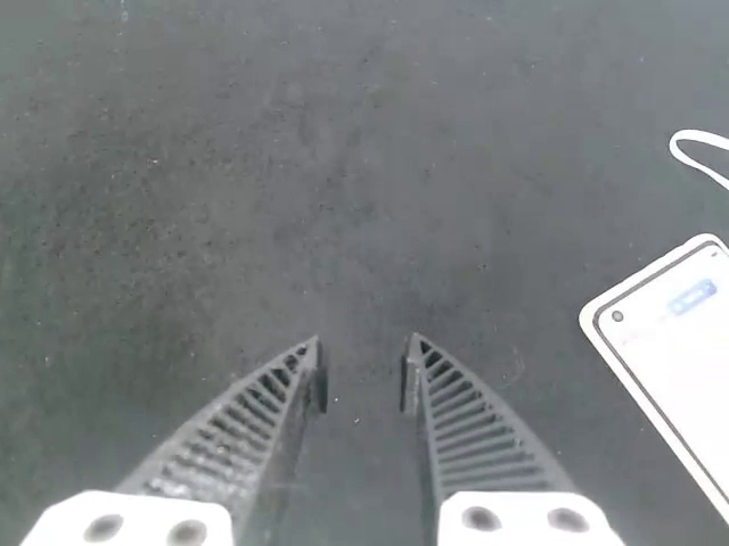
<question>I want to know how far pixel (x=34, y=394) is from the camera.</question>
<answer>Around 21.0 centimeters.</answer>
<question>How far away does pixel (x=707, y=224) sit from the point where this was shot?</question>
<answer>The depth is 23.2 centimeters.</answer>
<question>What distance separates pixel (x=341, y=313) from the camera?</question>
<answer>The camera is 22.0 centimeters from pixel (x=341, y=313).</answer>
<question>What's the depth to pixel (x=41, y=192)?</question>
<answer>Estimated at 23.4 centimeters.</answer>
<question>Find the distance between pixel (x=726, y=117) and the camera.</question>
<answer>It's about 24.7 centimeters away.</answer>
